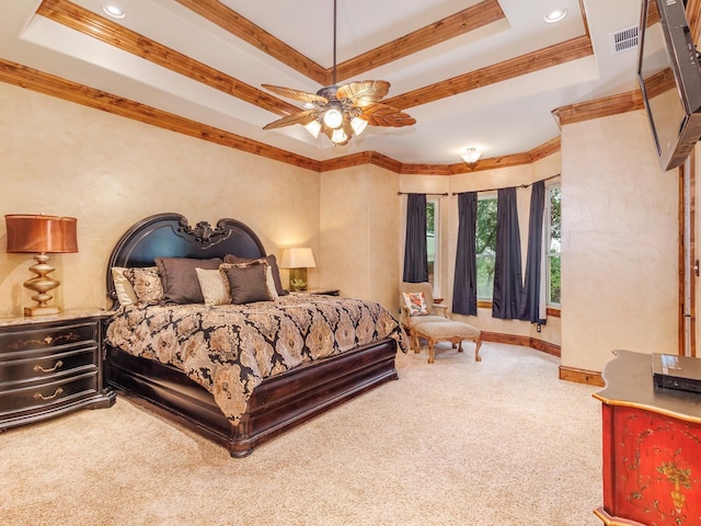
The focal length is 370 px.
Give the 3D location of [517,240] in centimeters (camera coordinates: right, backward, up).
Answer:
(246, -543, 33)

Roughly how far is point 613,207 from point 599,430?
6.90ft

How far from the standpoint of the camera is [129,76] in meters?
3.17

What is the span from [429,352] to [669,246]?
2.58 metres

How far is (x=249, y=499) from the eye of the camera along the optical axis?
1.94 meters

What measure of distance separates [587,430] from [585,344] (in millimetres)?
1294

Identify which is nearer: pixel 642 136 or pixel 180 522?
pixel 180 522

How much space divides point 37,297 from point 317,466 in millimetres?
2584

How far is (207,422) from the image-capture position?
2592 millimetres

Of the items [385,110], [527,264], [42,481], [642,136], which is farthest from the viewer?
[527,264]

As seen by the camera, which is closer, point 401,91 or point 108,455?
point 108,455

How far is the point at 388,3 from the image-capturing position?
9.50ft

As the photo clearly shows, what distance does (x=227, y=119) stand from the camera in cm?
414

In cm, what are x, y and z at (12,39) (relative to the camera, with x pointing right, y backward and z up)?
(-247, -269, 163)

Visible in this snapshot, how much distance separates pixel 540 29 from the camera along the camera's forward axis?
2.97 meters

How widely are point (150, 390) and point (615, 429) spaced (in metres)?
3.15

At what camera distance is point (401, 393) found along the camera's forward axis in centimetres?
347

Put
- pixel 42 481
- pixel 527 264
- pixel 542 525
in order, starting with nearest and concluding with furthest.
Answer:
pixel 542 525
pixel 42 481
pixel 527 264

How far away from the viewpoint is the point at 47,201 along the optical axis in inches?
126

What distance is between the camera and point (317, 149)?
5207mm

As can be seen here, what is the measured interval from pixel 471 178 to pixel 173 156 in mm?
4321

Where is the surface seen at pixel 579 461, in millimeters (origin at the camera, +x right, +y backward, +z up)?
(1429, -2299, -1238)

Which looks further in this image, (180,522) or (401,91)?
(401,91)
